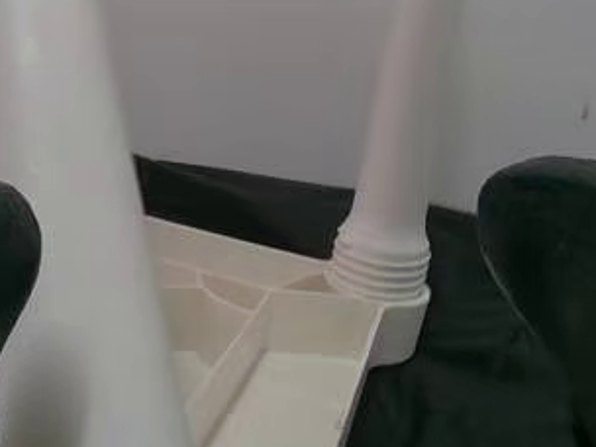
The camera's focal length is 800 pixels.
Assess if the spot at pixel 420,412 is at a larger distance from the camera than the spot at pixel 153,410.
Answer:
Yes
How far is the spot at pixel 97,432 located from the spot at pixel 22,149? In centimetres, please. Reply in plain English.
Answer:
~5.9 cm
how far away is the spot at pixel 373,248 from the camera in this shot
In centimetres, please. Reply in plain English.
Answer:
Approximately 40.7 cm.
